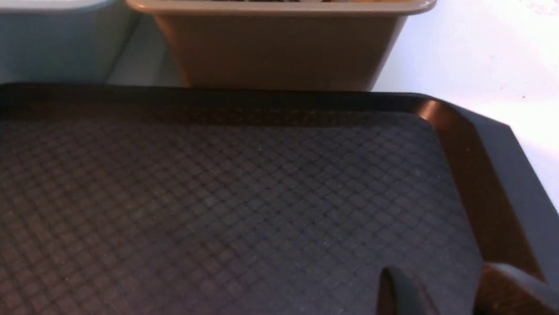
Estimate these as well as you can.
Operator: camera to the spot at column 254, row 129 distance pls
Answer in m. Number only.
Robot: 0.370
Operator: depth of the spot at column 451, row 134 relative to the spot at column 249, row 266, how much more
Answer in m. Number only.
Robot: 0.082
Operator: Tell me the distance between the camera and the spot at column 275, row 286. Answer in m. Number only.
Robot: 0.260
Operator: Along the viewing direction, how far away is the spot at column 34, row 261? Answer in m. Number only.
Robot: 0.273
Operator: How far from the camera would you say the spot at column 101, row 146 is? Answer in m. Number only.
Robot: 0.354
